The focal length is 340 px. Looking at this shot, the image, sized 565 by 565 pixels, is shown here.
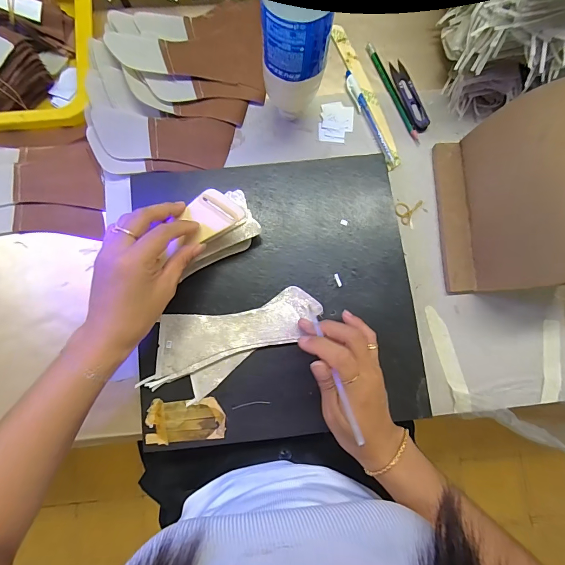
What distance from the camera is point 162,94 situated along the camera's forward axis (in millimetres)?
409

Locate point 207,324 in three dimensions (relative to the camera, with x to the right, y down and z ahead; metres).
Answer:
(-0.080, 0.045, 0.367)

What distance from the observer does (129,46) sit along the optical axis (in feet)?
1.303

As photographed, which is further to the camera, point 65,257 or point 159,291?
point 65,257

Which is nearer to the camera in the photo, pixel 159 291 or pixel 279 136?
pixel 159 291

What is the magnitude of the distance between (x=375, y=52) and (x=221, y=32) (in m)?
0.201

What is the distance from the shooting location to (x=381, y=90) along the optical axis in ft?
1.430

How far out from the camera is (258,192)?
397 mm

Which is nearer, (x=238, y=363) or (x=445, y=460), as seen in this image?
(x=238, y=363)

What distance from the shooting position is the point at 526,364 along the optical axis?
1.306 ft

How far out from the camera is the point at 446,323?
40.4 centimetres

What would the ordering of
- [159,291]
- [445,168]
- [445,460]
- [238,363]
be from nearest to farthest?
[159,291] → [238,363] → [445,168] → [445,460]

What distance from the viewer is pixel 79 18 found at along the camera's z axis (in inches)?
15.70

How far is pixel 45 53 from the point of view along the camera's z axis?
415mm

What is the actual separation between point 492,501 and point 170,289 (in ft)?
4.195

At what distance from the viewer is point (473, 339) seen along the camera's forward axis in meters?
0.404

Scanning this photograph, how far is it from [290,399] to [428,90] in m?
0.421

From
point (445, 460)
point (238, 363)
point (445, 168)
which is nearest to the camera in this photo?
point (238, 363)

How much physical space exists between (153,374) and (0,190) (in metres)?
0.283

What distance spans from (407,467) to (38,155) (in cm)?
53.3

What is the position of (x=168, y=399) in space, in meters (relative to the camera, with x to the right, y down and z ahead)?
(-0.122, 0.124, 0.364)

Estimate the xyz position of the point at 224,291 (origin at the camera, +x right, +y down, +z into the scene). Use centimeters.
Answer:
(-6.4, 1.0, 37.9)

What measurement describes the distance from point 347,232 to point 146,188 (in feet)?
0.780
